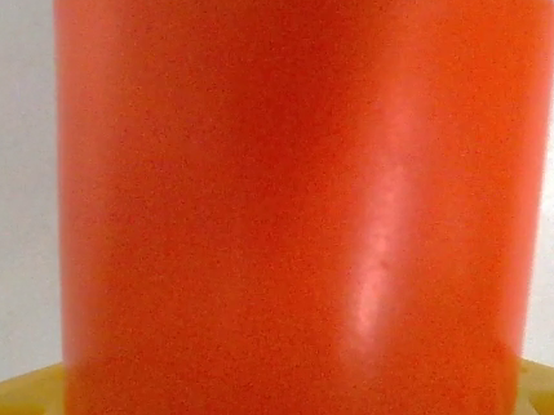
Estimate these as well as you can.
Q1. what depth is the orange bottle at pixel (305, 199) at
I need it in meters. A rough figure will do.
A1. I'd estimate 0.05 meters.

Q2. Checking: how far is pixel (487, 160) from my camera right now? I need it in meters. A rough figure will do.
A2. Roughly 0.05 meters.

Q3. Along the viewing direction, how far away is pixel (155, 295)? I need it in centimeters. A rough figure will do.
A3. The depth is 5 centimeters.

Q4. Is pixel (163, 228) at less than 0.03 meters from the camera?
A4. nope

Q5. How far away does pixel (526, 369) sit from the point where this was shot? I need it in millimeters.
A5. Close to 77 millimeters.

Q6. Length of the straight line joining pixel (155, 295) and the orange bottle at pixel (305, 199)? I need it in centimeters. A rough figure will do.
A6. approx 2 centimeters

